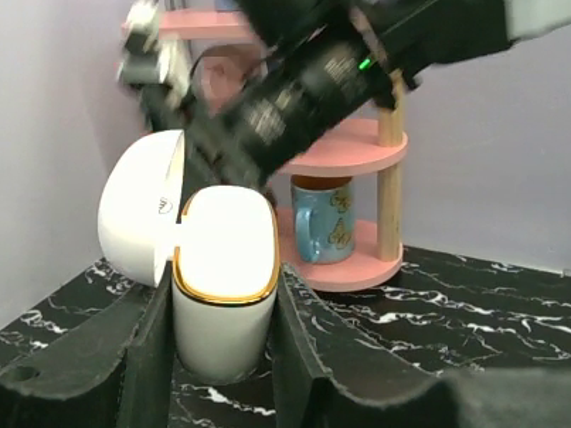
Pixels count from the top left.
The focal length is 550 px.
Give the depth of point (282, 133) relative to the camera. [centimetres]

34.5 centimetres

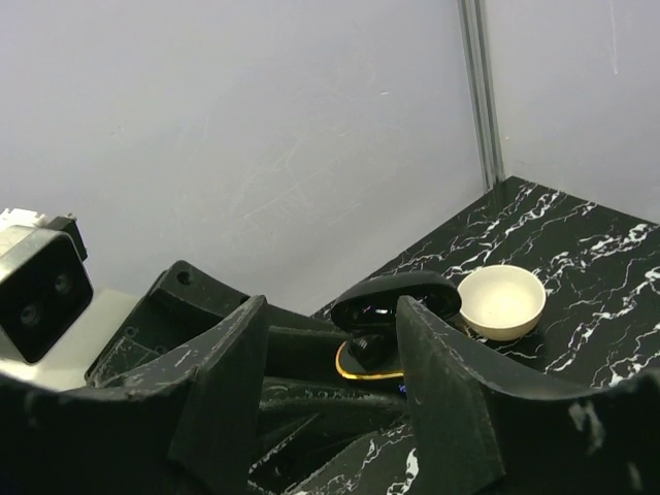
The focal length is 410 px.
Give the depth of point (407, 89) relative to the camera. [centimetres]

68.4 centimetres

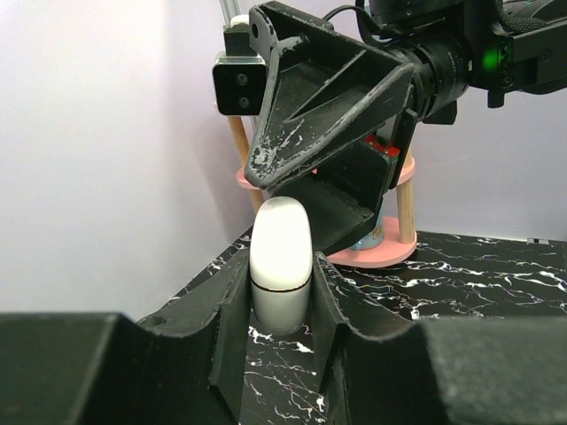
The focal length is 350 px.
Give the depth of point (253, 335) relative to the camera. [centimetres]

61.9 centimetres

